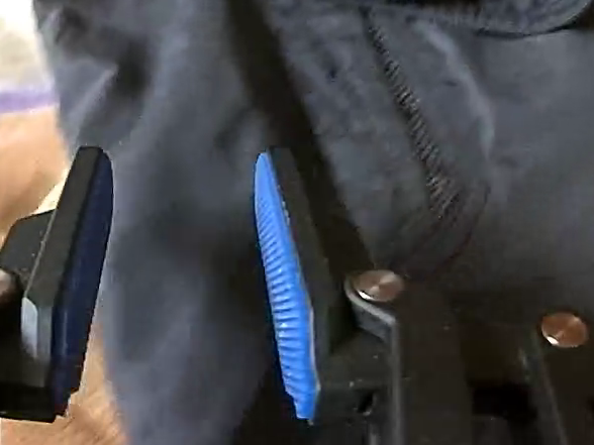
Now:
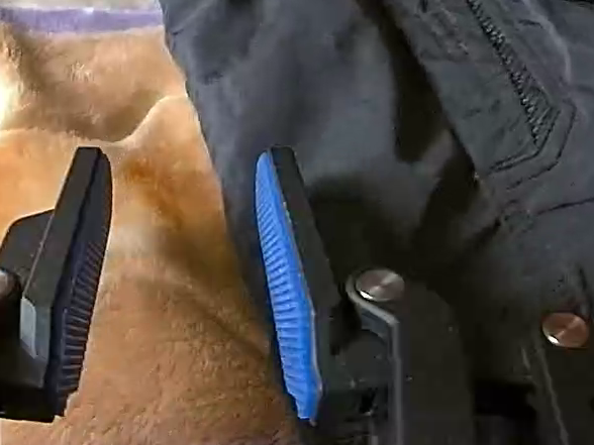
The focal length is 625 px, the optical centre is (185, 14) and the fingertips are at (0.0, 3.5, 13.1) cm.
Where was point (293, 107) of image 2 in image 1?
[168, 207]
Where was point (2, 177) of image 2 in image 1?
out of view
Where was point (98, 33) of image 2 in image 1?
[1, 115]
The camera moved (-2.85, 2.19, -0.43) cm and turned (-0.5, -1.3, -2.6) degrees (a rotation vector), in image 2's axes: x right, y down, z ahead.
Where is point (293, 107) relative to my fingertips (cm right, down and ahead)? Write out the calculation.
Match in image 1: (168, 207)
Lens distortion: small
Corrected for the turn = (168, 207) rotated by (0.5, 1.3, 2.6) degrees = (174, 200)
Shift in x = 174 - 293 = -119 px
Pixels from centre = 174 - 185 = -11 px
Depth = (focal length * move right - pixels from centre * move ahead) / shift = (625 * (-2.85) - (-11) * (-0.43)) / (-119) = (-1781.25 - 4.73) / (-119) = -1785.98 / (-119) = 15.0 cm
Right of the camera = (x - centre x) * depth / focal length = (293 - 185) * 15.0 / 625 = 2.6 cm
Down from the camera = (y - centre y) * depth / focal length = (107 - 14) * 15.0 / 625 = 2.2 cm
Offset = (right, down, depth) - fingertips = (2.6, 2.2, 15.0) - (0.0, 3.5, 13.1) = (2.6, -1.3, 1.9) cm
Between the fingers? no
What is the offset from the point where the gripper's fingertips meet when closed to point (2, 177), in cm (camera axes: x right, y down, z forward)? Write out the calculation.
Match in image 1: out of view, so can't triangulate
Estimated depth: about 14.0 cm
Right of the camera: about -4.3 cm
Down from the camera: about 3.8 cm
Offset = (right, down, depth) - fingertips = (-4.3, 3.8, 14.0) - (0.0, 3.5, 13.1) = (-4.3, 0.3, 0.9) cm
Between the fingers? maybe
